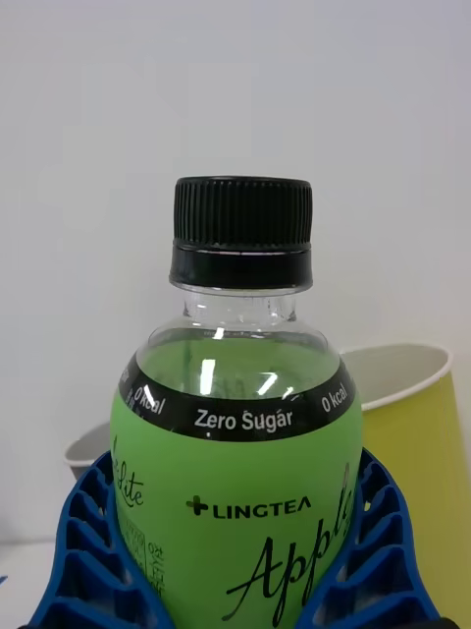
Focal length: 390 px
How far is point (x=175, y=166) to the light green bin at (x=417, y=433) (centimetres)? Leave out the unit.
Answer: 39.4
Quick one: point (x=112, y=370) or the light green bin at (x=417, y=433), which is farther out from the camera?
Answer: point (x=112, y=370)
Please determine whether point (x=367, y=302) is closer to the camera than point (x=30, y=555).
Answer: Yep.
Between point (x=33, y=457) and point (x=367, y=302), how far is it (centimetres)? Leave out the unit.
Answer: 61.8
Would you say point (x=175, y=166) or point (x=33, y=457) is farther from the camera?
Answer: point (x=33, y=457)
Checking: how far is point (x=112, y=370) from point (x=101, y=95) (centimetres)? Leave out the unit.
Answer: 37.1
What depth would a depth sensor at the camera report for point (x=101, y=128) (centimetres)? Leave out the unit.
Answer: 49.0
